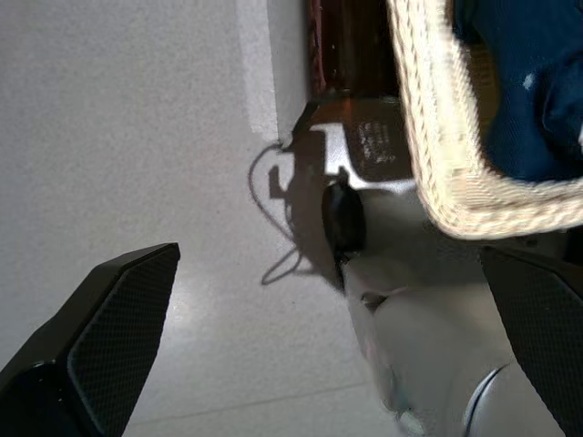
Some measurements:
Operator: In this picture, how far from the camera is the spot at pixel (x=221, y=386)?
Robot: 66.9 centimetres
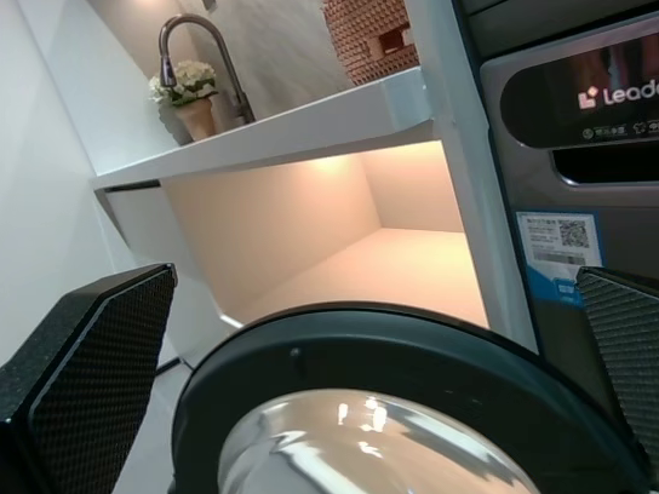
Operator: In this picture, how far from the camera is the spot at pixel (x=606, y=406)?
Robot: 36.3 centimetres
